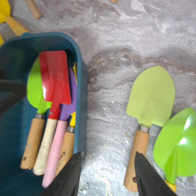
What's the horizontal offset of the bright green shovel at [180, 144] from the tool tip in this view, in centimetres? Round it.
right: 12 cm
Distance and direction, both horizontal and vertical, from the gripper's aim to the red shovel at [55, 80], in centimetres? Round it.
left: 10 cm / up: 2 cm
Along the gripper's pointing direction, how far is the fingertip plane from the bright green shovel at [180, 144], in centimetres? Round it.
approximately 7 cm
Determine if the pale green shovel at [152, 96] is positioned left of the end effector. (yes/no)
no
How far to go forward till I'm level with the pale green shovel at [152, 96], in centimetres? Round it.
approximately 11 cm
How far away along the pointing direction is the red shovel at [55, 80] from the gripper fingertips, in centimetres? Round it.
approximately 14 cm
